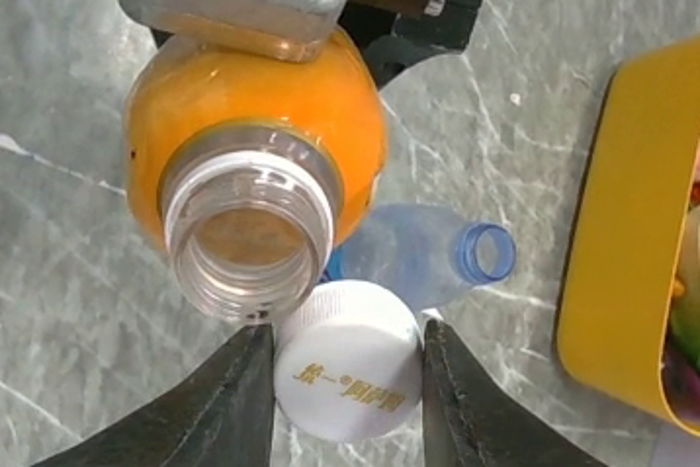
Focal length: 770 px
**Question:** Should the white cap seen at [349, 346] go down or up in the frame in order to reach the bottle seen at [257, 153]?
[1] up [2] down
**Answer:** [1] up

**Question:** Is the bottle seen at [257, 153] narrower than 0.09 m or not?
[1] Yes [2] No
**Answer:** [1] Yes

